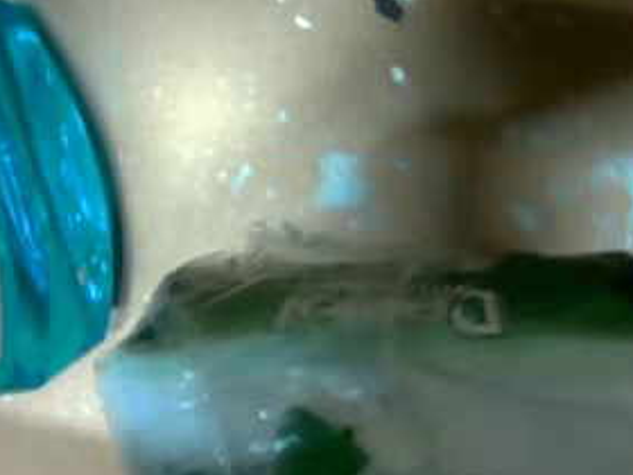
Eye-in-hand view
Estimate the camera's range to the spot at pixel (x=109, y=75). Report lengths in centimetres.
16.1 cm

Tell me which of the spot at pixel (x=356, y=467) and the spot at pixel (x=177, y=225) sits nearer to the lens.
the spot at pixel (x=356, y=467)

depth from camera for the spot at pixel (x=428, y=306)
Report lengths in centimetres.
6.4 cm

